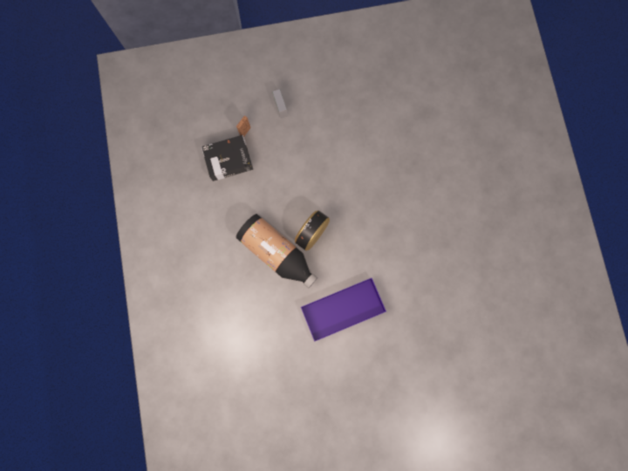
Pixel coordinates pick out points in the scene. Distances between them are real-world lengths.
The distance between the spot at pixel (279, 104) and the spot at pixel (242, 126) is 99 mm.
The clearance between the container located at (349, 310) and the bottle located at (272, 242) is 29 mm.
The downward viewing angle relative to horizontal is 80°.
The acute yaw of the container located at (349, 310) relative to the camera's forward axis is 71°.
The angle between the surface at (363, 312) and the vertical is 90°.
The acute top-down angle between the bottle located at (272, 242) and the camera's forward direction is 46°.
